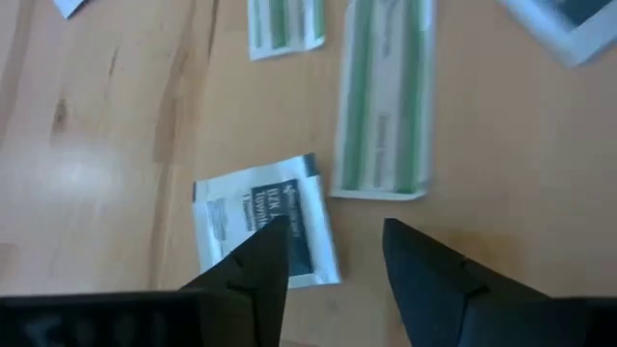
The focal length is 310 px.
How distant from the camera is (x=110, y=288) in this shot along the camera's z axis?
13.9 cm

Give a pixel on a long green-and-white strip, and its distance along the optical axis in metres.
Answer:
(385,107), 0.121 metres

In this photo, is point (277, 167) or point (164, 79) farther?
point (164, 79)

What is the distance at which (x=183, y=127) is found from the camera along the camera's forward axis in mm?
142

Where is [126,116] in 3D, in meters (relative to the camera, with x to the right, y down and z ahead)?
(-0.090, -0.029, 0.151)

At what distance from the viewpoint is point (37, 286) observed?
14.9cm

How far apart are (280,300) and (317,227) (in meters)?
0.036

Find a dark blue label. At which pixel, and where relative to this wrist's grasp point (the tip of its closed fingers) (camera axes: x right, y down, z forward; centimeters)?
[298, 249], offset (-1.5, 0.9, 1.1)

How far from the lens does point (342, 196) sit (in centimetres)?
12.0

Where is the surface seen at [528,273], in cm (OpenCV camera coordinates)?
(7.2, 3.2, 10.2)

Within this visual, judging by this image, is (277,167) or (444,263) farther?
(277,167)

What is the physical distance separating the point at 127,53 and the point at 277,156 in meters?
0.099

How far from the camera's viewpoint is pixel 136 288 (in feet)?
0.446

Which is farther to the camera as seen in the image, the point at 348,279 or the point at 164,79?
the point at 164,79

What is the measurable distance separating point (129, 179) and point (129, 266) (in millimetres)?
39

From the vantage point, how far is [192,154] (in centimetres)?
13.9

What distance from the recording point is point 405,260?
0.086 meters

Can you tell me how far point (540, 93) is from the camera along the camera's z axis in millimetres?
108

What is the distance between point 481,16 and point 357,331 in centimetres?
12.6
